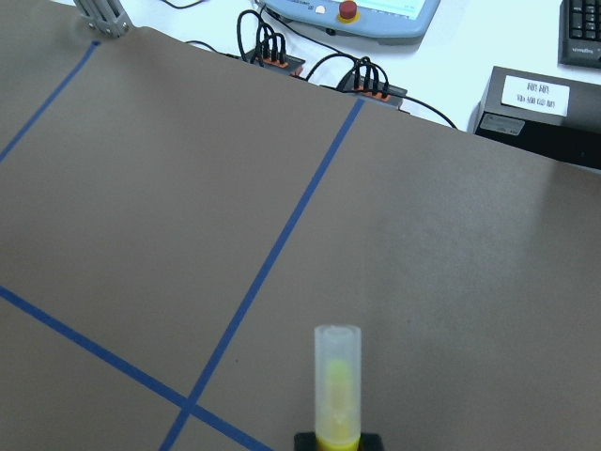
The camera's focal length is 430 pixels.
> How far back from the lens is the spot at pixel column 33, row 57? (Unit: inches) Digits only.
27.4
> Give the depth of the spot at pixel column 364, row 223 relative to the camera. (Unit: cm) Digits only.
49.3
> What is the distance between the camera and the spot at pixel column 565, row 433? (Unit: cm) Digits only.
37.8
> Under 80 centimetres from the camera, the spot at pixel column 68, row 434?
Yes.
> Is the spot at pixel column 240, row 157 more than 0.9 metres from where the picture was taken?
No.
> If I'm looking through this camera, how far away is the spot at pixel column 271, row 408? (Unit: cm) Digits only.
41.9
